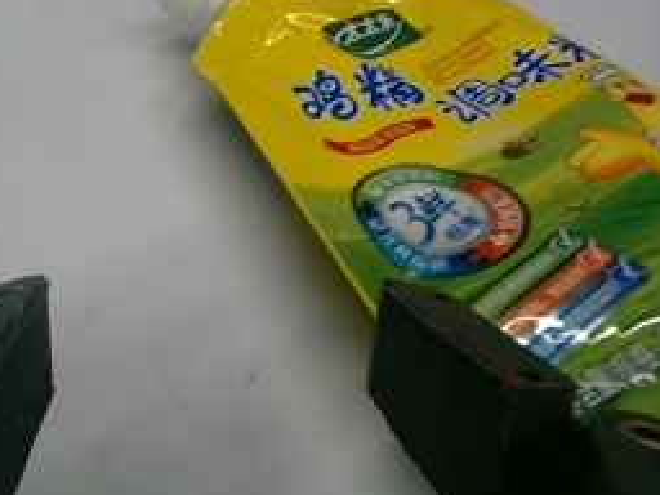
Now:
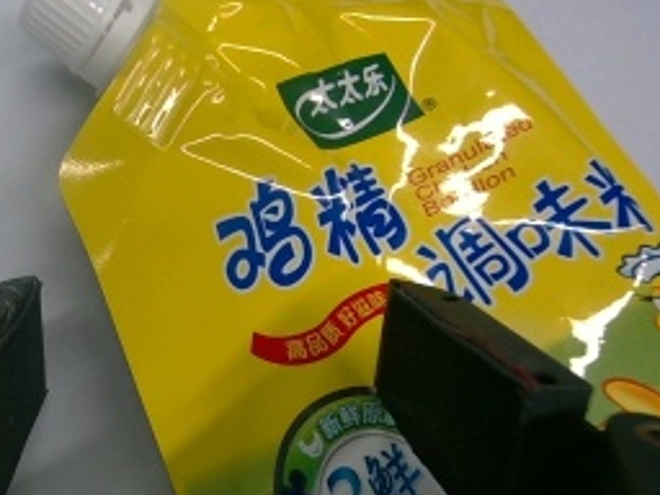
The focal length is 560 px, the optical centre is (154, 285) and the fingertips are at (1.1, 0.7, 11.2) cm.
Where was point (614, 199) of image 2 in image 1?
[570, 49]
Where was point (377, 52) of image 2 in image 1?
[386, 8]
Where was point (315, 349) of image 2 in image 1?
[368, 147]
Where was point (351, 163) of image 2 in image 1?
[378, 65]
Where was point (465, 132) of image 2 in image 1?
[455, 38]
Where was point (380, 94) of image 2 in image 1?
[392, 28]
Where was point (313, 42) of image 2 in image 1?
[340, 6]
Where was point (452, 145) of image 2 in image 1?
[448, 46]
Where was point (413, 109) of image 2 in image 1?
[417, 34]
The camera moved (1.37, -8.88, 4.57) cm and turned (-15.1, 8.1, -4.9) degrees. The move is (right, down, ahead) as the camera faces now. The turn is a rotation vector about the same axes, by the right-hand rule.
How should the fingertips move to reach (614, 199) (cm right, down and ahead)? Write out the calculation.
Same point in image 1: (570, 49)
Lens distortion: small
With the camera's turn undone = (570, 49) rotated by (15.1, -8.1, 4.9) degrees = (532, -78)
Shift in y = -78 - 199 = -277 px
Pixels from centre = -78 - 285 = -363 px
Depth = (focal length · move down - pixels from centre · move ahead) / shift = (560 · (-8.88) - (-363) · 4.57) / (-277) = (-4972.8 - (-1658.91)) / (-277) = -3313.89 / (-277) = 12.0 cm
Right of the camera = (x - centre x) · depth / focal length = (614 - 154) · 12.0 / 560 = 9.9 cm
Down from the camera = (y - centre y) · depth / focal length = (199 - 285) · 12.0 / 560 = -1.8 cm
Offset = (right, down, depth) - fingertips = (9.9, -1.8, 12.0) - (1.1, 0.7, 11.2) = (8.8, -2.5, 0.8) cm
Between the fingers? no
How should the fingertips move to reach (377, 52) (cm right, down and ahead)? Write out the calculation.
Same point in image 1: (386, 8)
Lens distortion: small
With the camera's turn undone = (386, 8) rotated by (15.1, -8.1, 4.9) degrees = (362, -163)
Shift in y = -163 - 52 = -215 px
Pixels from centre = -163 - 285 = -448 px
Depth = (focal length · move down - pixels from centre · move ahead) / shift = (560 · (-8.88) - (-448) · 4.57) / (-215) = (-4972.8 - (-2047.36)) / (-215) = -2925.44 / (-215) = 13.6 cm
Right of the camera = (x - centre x) · depth / focal length = (377 - 154) · 13.6 / 560 = 5.4 cm
Down from the camera = (y - centre y) · depth / focal length = (52 - 285) · 13.6 / 560 = -5.7 cm
Offset = (right, down, depth) - fingertips = (5.4, -5.7, 13.6) - (1.1, 0.7, 11.2) = (4.3, -6.4, 2.4) cm
Between the fingers? no
